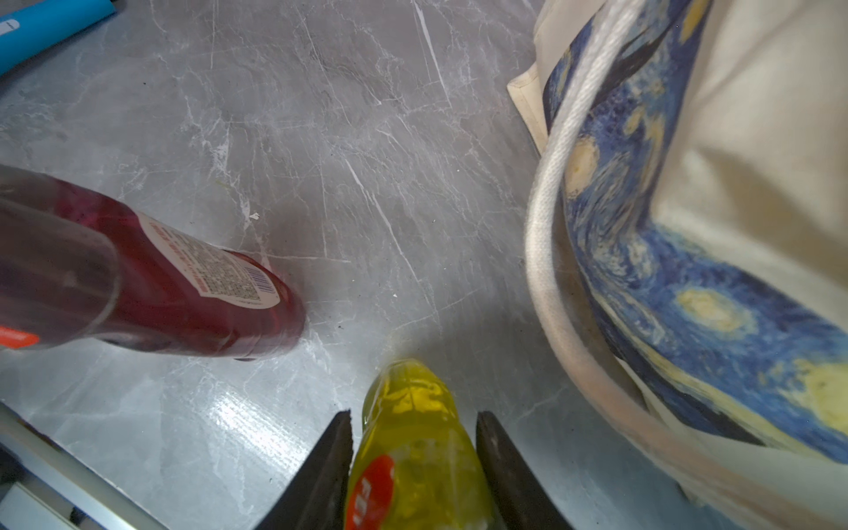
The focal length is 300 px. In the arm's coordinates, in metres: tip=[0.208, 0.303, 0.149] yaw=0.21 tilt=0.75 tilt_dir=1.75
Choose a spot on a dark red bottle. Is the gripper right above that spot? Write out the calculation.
Dark red bottle: pixel (198, 300)
Spot straight below the gripper: (410, 385)
Offset right in the image ≈ -0.090 m
Offset up in the image ≈ 0.041 m
Image right, in the arm's axes = (cos(yaw), sin(yaw)) = (cos(0.21), sin(0.21)) = (0.978, 0.208)
Image up, in the arm's axes = (-sin(yaw), cos(yaw)) = (-0.208, 0.978)
Move = offset right × image right + offset up × image up = -0.090 × (0.978, 0.208) + 0.041 × (-0.208, 0.978) = (-0.097, 0.021) m
Goal = tip + move = (0.208, 0.303) + (-0.097, 0.021) = (0.111, 0.324) m
Length of the move = √((-0.097)² + 0.021²) = 0.099 m
Lined up (within 0.02 m)? 0.099 ≥ 0.02, so no
